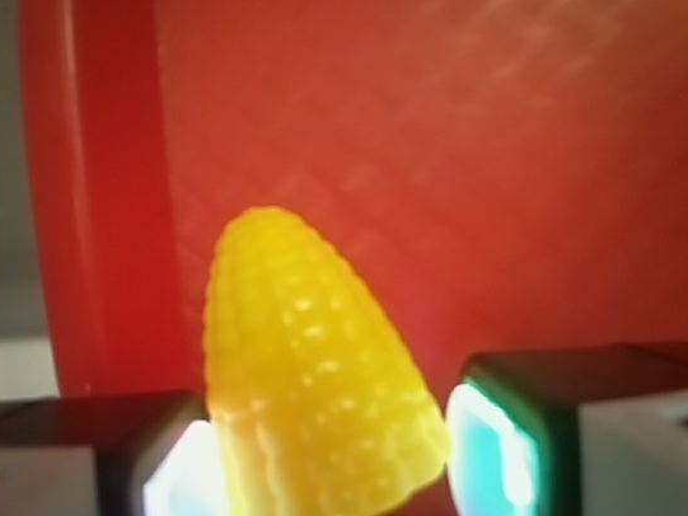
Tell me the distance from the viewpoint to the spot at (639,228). 115 mm.
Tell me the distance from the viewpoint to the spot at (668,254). 115 mm.
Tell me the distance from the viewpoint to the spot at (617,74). 112 mm.
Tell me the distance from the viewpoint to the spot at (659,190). 114 mm.
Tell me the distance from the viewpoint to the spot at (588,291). 117 mm.
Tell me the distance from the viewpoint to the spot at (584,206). 116 mm.
